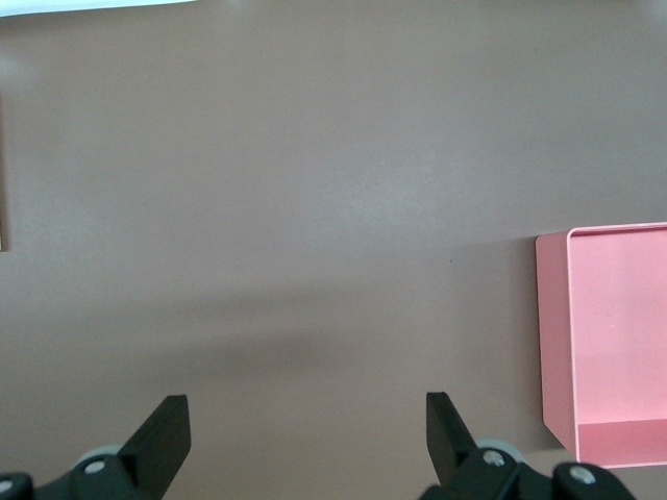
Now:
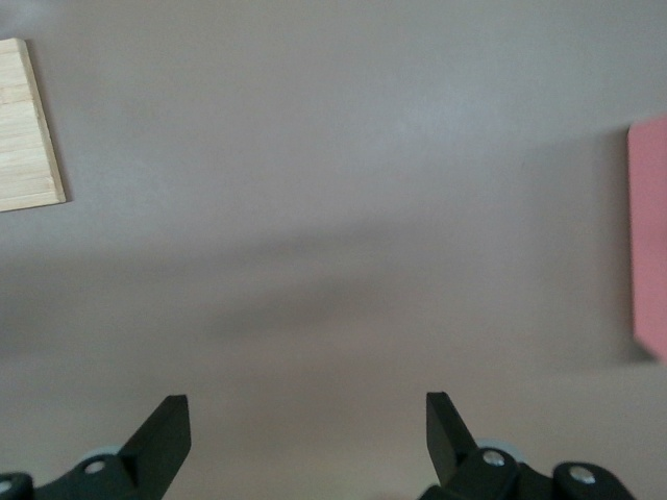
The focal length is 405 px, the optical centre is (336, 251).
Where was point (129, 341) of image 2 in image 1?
[42, 404]
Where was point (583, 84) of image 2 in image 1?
[500, 199]
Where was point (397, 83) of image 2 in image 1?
[346, 179]
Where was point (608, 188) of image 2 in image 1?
[520, 288]
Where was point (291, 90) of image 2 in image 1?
[249, 172]
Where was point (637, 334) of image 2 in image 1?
[545, 423]
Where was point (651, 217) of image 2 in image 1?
[554, 317]
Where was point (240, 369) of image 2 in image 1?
hidden
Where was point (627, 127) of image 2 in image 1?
[535, 239]
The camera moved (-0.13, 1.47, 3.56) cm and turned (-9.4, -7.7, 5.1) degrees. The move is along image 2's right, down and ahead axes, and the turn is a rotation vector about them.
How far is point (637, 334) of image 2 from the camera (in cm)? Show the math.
In image 1: (545, 423)
Lens distortion: small
With the camera's turn undone = (545, 423) rotated by (9.4, 7.7, -5.1) degrees = (618, 338)
Parallax in x = 618 − 637 = -19 px
Pixels from centre = 618 − 336 = 282 px
Depth = (focal length × move right − pixels from centre × move ahead) / parallax = (405 × (-0.13) − 282 × 3.56) / (-19) = (-52.65 − 1003.92) / (-19) = -1056.57 / (-19) = 55.6 cm
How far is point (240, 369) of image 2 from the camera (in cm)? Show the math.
In image 1: hidden, so can't triangulate
Depth by eye ≈ 65.2 cm
